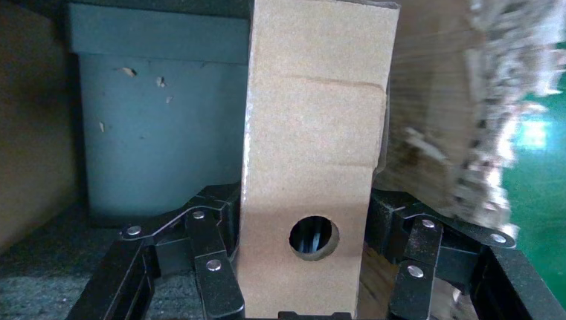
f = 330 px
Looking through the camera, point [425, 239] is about 101 mm away.
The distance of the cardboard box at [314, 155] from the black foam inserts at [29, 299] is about 258 mm.
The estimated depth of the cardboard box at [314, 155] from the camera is 124 mm.
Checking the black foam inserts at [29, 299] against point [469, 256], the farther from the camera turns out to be the black foam inserts at [29, 299].
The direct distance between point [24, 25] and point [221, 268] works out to 312 mm.
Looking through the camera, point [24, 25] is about 273 mm away.
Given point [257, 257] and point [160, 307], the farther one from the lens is point [160, 307].
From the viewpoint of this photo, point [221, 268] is 87 mm away.
